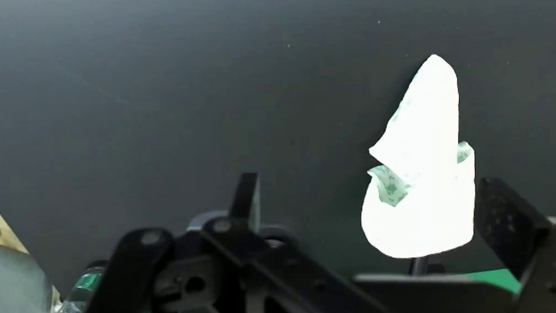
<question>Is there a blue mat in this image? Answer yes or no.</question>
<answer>no</answer>
<question>What distance separates the cloth from the camera (metres)?</question>
<answer>0.474 m</answer>
<question>What is the depth value of the spot at (506,105) (metres)?</question>
<answer>0.557 m</answer>
